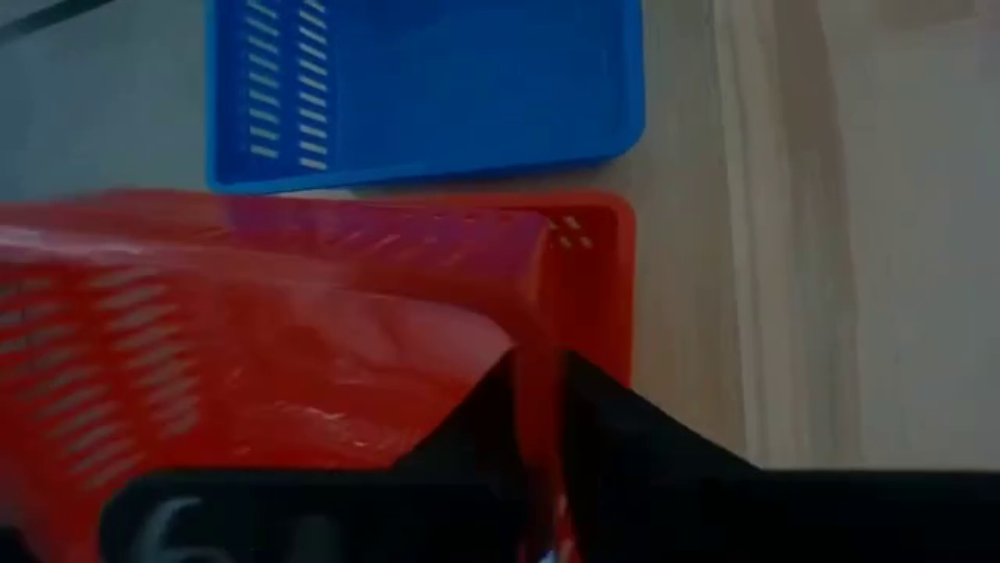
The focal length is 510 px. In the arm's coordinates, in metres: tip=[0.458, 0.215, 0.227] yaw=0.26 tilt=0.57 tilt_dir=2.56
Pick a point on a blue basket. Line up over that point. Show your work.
Blue basket: at (372, 91)
Spot straight below the gripper: (663, 339)
Offset right in the image ~ -0.197 m
Offset up in the image ~ 0.179 m
Image right, in the arm's axes = (cos(yaw), sin(yaw)) = (cos(0.26), sin(0.26)) = (0.966, 0.257)
Image up, in the arm's axes = (-sin(yaw), cos(yaw)) = (-0.257, 0.966)
Move = offset right * image right + offset up * image up = -0.197 * (0.966, 0.257) + 0.179 * (-0.257, 0.966) = (-0.236, 0.122) m
New position = tip + move = (0.458, 0.215) + (-0.236, 0.122) = (0.222, 0.337) m
Length of the move = sqrt((-0.236)**2 + 0.122**2) = 0.266 m
Lined up already (within 0.02 m)? 0.266 >= 0.02, so no
